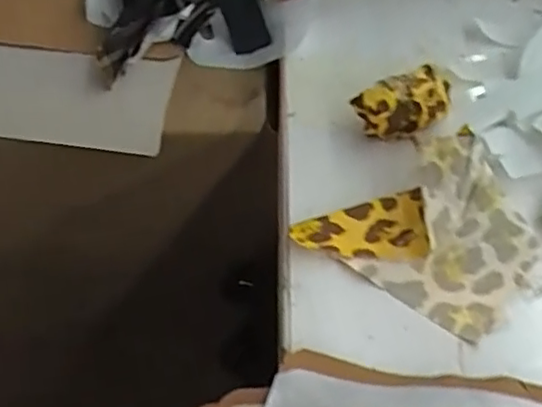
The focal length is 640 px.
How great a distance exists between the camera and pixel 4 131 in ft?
1.475

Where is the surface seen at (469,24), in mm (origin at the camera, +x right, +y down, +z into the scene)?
(143, -129, 467)

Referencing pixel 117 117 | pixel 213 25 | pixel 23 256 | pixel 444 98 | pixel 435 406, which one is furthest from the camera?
pixel 23 256

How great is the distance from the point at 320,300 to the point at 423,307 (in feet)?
0.180

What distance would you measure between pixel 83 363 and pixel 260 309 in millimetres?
212

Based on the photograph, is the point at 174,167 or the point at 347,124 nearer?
the point at 347,124

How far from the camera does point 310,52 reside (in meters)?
0.448

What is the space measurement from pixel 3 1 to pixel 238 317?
419 mm

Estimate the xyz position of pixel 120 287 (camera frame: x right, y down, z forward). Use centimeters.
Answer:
(-14.3, 8.0, 61.2)

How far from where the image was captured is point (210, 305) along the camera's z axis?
2.008ft

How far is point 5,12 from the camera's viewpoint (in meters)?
0.702

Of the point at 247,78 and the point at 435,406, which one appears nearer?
the point at 435,406

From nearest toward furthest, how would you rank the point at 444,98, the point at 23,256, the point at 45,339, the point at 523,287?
the point at 523,287 → the point at 444,98 → the point at 23,256 → the point at 45,339

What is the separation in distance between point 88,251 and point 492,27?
0.381 meters

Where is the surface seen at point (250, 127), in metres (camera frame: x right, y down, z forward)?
(-0.014, -0.054, 0.454)

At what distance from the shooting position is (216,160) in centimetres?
46.4

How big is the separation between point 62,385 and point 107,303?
5.07 inches

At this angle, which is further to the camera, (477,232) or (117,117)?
(117,117)

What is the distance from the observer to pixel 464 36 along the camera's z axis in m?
0.462

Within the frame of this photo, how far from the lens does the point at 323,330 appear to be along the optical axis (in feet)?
1.117

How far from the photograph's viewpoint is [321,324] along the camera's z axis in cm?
34.2

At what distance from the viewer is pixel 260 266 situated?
561mm

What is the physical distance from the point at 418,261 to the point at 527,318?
0.062 m
